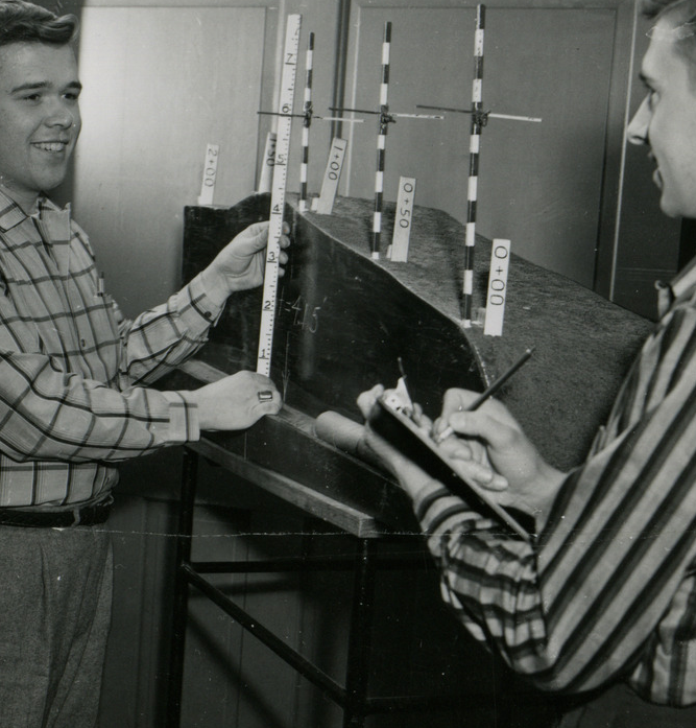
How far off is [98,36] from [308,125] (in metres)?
0.37

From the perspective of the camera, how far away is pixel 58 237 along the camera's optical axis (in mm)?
1562

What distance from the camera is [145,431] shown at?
1497 millimetres

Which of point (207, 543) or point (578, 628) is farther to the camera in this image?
point (207, 543)

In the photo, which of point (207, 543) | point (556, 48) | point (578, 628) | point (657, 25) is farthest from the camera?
point (207, 543)

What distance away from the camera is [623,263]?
1.41 metres

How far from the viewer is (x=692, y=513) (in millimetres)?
965

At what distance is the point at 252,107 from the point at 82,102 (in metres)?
0.27

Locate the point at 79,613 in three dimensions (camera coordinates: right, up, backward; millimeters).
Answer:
(-461, -429, -1641)

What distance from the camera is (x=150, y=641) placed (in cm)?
180

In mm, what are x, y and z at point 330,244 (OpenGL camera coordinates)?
(-27, 183, -1460)

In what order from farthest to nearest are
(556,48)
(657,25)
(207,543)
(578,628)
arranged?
(207,543) → (556,48) → (657,25) → (578,628)

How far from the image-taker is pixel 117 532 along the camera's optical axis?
1.67 m

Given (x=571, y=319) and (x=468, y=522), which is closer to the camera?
(x=468, y=522)

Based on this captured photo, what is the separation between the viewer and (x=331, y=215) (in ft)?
4.91

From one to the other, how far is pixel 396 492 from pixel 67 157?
753 mm

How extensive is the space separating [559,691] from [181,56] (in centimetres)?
109

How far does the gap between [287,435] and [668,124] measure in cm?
72

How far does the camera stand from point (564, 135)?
143cm

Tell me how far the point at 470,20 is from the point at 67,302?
2.56ft

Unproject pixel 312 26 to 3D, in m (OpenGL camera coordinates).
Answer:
(-0.06, 0.53, -1.47)

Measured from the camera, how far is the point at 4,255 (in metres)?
1.50

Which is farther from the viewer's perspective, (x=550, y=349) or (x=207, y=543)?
(x=207, y=543)
